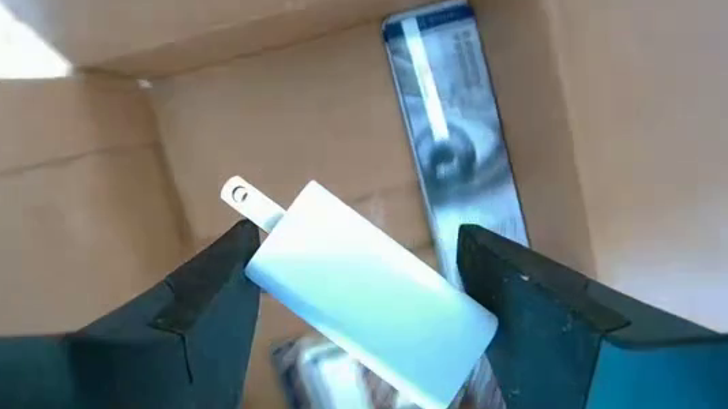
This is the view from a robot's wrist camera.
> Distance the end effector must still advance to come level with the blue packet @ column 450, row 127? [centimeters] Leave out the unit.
17.1
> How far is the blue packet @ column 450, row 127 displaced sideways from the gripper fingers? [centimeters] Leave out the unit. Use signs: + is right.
+6.7
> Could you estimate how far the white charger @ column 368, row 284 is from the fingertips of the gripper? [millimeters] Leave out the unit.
24
